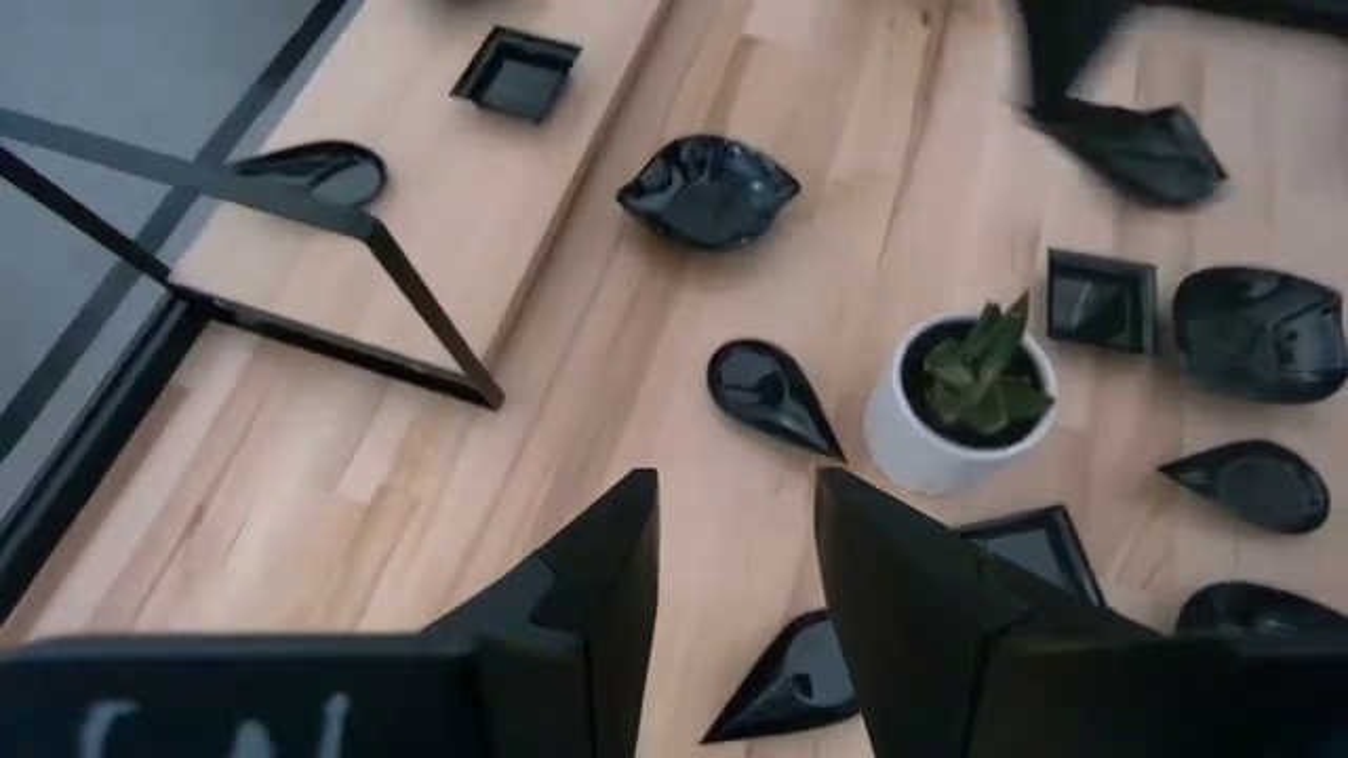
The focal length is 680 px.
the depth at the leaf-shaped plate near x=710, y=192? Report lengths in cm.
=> 41.5 cm
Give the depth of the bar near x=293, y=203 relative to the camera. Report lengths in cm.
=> 23.3 cm
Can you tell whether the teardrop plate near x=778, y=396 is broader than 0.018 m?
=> yes
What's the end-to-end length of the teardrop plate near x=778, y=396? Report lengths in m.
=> 0.075 m
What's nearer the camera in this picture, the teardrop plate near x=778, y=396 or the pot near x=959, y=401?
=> the pot
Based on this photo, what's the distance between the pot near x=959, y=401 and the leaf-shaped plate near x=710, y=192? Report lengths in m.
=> 0.197 m
